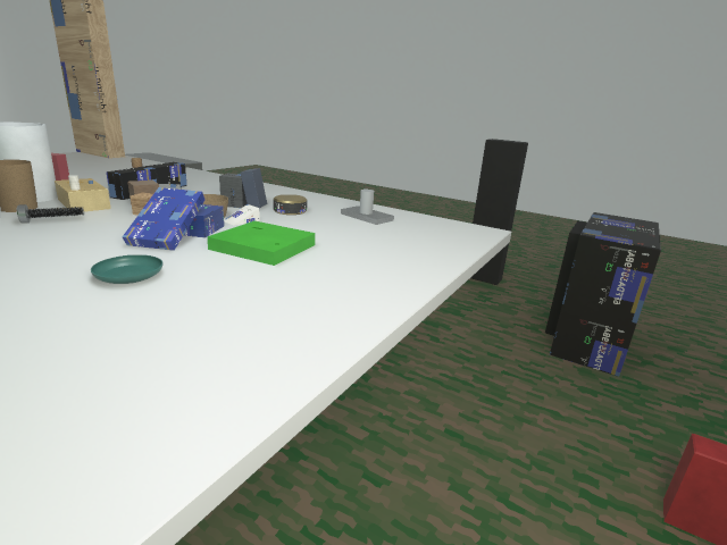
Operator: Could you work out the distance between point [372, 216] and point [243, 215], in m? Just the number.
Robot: 0.303
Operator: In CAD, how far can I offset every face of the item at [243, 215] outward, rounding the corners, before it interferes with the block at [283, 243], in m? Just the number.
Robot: 0.070
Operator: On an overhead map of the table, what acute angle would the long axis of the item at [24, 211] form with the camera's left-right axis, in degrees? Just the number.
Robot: 28
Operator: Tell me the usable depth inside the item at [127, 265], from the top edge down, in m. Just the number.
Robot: 0.014
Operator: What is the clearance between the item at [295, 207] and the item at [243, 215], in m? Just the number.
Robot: 0.072
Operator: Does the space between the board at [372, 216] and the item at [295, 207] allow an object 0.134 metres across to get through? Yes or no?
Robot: No
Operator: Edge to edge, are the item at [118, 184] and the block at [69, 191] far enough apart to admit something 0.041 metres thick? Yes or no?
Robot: No
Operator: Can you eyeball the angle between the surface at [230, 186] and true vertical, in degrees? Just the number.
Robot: 0
